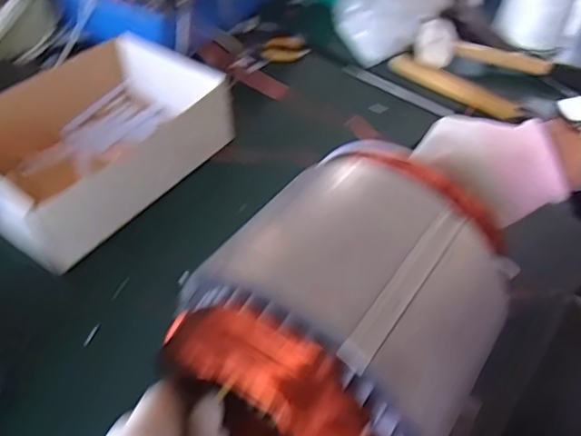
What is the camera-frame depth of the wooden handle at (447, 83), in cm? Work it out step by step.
Edge pixels: (390, 59), (520, 115)
True span across the line of sight ~ 18.4 cm
Span in the image = sqrt((520 - 390)**2 + (115 - 59)**2) = 142 px
Focal length ~ 500 px
Distance from the camera = focal length * true span / span in the image = 500 * 18.4 / 142 = 64.8 cm
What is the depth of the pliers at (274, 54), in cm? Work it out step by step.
Edge pixels: (229, 66), (308, 46)
True span across the line of sight ~ 11.5 cm
Span in the image = sqrt((308 - 229)**2 + (66 - 46)**2) = 81 px
Distance from the camera = focal length * true span / span in the image = 500 * 11.5 / 81 = 71.0 cm
